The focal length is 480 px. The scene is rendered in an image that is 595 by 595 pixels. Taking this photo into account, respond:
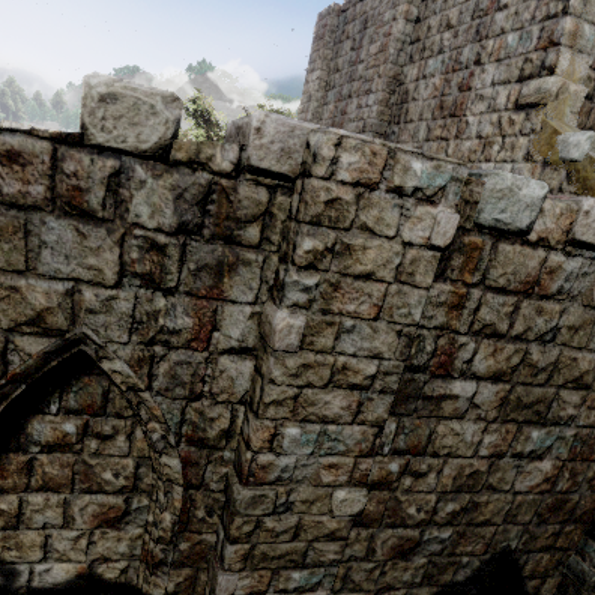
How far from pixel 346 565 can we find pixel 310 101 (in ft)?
53.9

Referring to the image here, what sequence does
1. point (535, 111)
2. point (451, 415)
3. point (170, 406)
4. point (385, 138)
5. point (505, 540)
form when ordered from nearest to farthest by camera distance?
point (170, 406) → point (451, 415) → point (505, 540) → point (535, 111) → point (385, 138)

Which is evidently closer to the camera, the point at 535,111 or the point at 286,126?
the point at 286,126

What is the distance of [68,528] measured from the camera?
428 cm

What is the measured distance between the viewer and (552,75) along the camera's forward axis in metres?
9.35

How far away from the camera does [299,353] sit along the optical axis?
4010mm

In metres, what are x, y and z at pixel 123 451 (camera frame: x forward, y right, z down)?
(4.30, -1.66, 1.47)

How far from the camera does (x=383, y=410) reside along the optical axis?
14.7ft

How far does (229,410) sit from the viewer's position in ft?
14.1

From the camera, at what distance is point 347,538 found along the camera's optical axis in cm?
479

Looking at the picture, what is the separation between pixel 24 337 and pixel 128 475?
1.75m

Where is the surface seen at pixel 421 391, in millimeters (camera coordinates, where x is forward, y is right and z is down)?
(5044, 1254, 982)

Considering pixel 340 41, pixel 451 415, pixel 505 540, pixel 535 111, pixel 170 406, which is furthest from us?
pixel 340 41

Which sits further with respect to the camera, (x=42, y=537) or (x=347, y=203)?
(x=42, y=537)

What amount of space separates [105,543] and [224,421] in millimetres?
1866

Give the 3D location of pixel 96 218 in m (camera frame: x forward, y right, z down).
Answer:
(3.50, -1.49, -0.58)

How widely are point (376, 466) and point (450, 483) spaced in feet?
3.52

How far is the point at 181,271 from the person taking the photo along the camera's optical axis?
3.83m

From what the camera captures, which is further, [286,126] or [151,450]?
[151,450]

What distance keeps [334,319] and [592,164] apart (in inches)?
250

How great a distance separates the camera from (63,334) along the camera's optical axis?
360cm

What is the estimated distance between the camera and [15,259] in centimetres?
335

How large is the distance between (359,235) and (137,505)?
3.35 metres
